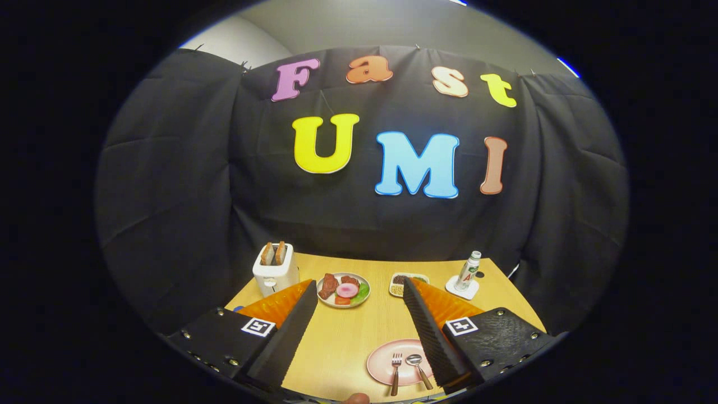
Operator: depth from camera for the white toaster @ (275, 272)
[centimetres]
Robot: roughly 48.0cm
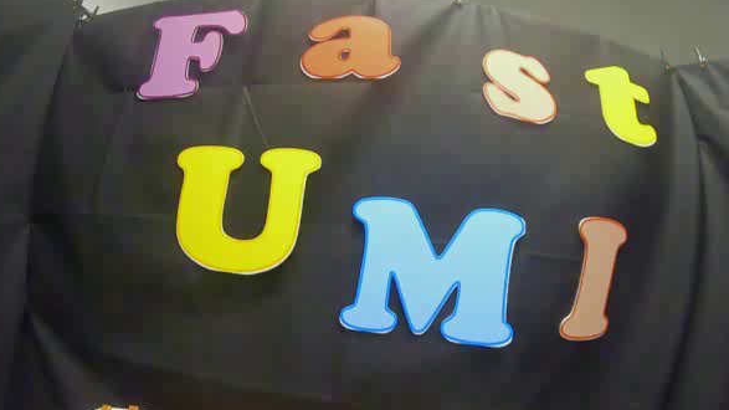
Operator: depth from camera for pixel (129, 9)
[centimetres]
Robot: roughly 93.5cm
